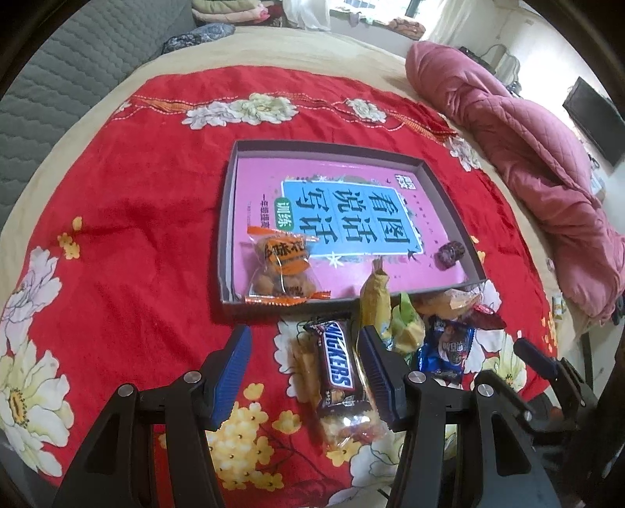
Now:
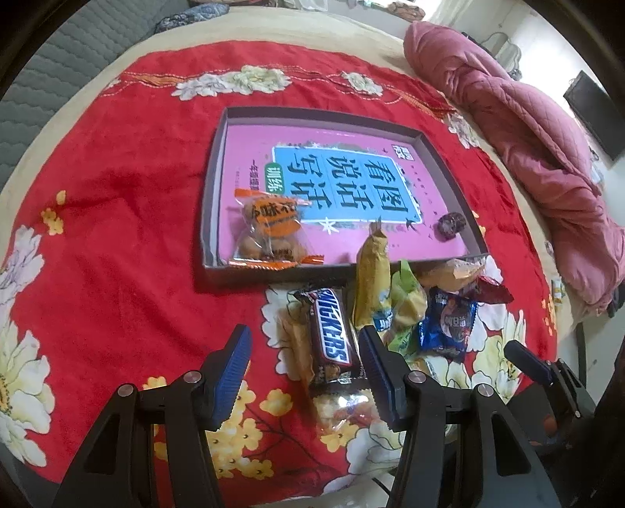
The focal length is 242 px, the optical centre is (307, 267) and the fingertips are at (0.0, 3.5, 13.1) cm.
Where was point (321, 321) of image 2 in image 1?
[328, 351]
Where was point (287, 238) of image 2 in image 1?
[297, 275]
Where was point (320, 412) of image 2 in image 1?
[326, 431]
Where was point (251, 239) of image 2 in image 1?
[265, 277]
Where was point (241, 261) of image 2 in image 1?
[256, 297]
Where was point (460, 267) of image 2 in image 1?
[457, 298]
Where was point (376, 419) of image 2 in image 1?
[377, 436]
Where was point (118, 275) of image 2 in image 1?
[137, 304]
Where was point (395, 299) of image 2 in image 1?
[395, 330]
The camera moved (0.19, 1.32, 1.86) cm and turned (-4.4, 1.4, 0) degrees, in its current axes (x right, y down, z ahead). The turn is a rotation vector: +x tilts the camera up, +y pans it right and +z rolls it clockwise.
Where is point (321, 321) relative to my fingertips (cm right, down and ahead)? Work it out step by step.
Match in image 1: (328, 351)
Lens distortion: too large to triangulate
Depth ≈ 15.5 cm
Right of the camera = (x − centre x) × depth ÷ focal length = (321 − 307) × 15.5 ÷ 242 = 0.9 cm
Down from the camera = (y − centre y) × depth ÷ focal length = (321 − 267) × 15.5 ÷ 242 = 3.5 cm
From the fingertips = (right, down, depth) − fingertips = (0.9, 3.5, 15.5) − (0.0, 3.5, 13.1) = (0.9, 0.0, 2.4) cm
If I closed now, would that point be between the fingertips? no
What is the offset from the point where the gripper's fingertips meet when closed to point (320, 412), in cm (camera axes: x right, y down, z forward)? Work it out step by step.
Match in image 1: (326, 431)
Lens distortion: too large to triangulate
Depth ≈ 13.9 cm
Right of the camera ≈ 0.8 cm
Down from the camera ≈ 9.6 cm
From the fingertips = (right, down, depth) − fingertips = (0.8, 9.6, 13.9) − (0.0, 3.5, 13.1) = (0.8, 6.1, 0.8) cm
If I closed now, would that point be between the fingertips? no
